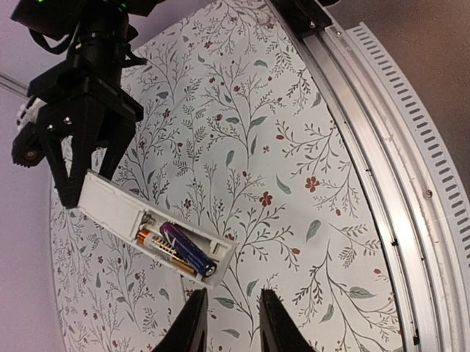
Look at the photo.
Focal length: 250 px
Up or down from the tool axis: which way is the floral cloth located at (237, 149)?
Down.
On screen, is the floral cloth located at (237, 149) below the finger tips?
Nope.
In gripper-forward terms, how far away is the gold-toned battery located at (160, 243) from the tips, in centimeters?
4.9 cm.
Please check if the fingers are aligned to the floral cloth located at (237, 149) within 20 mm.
Nope.
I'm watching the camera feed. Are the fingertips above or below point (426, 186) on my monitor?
Below.
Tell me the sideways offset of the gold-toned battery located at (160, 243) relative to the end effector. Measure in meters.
Left: 0.044 m.
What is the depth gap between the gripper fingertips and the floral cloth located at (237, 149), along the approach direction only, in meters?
0.280 m.
